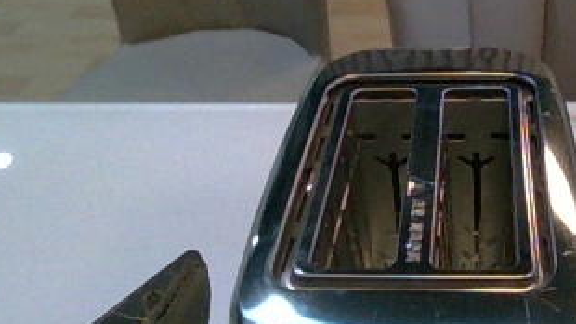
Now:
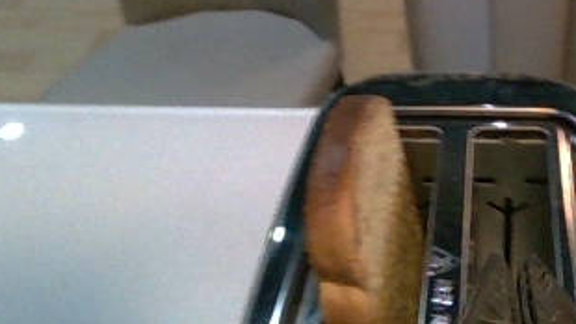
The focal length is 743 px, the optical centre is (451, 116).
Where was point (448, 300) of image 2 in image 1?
[423, 213]
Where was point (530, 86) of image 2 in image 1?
[493, 55]
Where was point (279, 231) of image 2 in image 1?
[279, 170]
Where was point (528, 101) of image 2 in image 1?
[491, 67]
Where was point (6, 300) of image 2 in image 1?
[27, 271]
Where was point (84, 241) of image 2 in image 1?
[97, 220]
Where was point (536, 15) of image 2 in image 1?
[513, 26]
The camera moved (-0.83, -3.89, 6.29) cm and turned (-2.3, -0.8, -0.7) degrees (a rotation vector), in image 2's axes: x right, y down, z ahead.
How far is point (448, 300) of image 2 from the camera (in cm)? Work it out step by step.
In image 1: (423, 213)
Lens distortion: small
Corrected for the turn = (423, 213) rotated by (2.3, 0.8, 0.7) degrees = (432, 182)
Disparity in y = 182 - 300 = -118 px
Pixels from centre = 182 - 116 = 66 px
Depth = (focal length · move down - pixels from centre · move ahead) / disparity = (743 · (-3.89) - 66 · 6.29) / (-118) = (-2890.27 - 415.14) / (-118) = -3305.41 / (-118) = 28.0 cm
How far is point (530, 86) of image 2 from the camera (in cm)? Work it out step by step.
In image 1: (493, 55)
Lens distortion: small
Corrected for the turn = (493, 55) rotated by (2.3, 0.8, 0.7) degrees = (505, 25)
Disparity in y = 25 - 86 = -61 px
Pixels from centre = 25 - 116 = -91 px
Depth = (focal length · move down - pixels from centre · move ahead) / disparity = (743 · (-3.89) - (-91) · 6.29) / (-61) = (-2890.27 - (-572.39)) / (-61) = -2317.88 / (-61) = 38.0 cm
